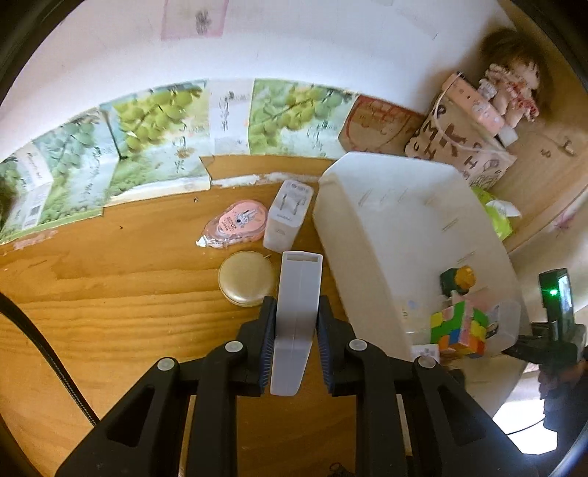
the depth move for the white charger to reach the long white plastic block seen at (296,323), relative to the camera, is closer
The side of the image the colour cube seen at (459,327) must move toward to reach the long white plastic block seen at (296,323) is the left.
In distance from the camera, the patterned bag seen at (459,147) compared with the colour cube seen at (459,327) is farther.
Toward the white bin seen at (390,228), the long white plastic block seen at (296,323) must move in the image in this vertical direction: up.
